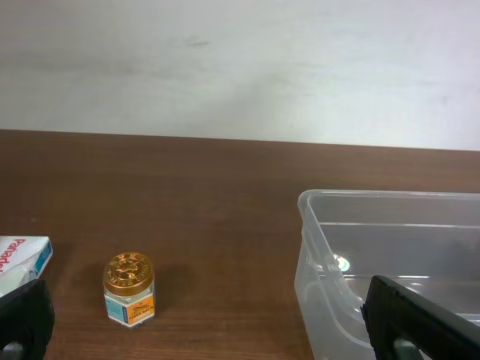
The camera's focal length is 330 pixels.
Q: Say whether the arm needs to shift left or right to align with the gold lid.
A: left
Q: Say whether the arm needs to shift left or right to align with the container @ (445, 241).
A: right
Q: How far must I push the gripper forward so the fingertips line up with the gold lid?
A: 5.3 inches
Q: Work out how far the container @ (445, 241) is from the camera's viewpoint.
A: 12.1 inches
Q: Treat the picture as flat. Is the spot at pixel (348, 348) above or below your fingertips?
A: below
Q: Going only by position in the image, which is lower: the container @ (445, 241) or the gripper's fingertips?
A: the gripper's fingertips
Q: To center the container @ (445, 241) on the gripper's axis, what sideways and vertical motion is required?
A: right by 8.8 inches, then down by 4.5 inches
